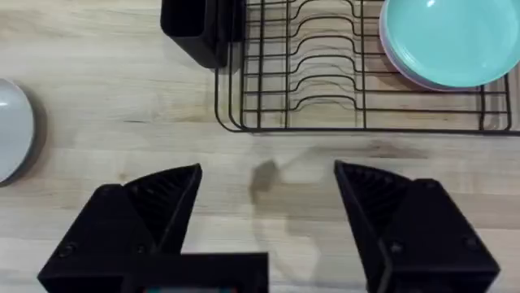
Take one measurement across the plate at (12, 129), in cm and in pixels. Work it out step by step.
Physical span ≈ 13.3 cm
Opposite edges: (17, 86), (17, 169)
Apparent span = 169 - 86 = 83 px
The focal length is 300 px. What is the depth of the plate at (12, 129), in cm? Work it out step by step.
Distance from the camera = focal length × physical span / apparent span = 300 × 13.3 / 83 = 48.1 cm
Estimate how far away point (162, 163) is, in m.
0.446
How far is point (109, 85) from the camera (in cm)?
46.8
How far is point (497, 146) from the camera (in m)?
0.409
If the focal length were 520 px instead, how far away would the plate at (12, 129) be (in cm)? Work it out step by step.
Distance from the camera = focal length × physical span / apparent span = 520 × 13.3 / 83 = 83.3 cm
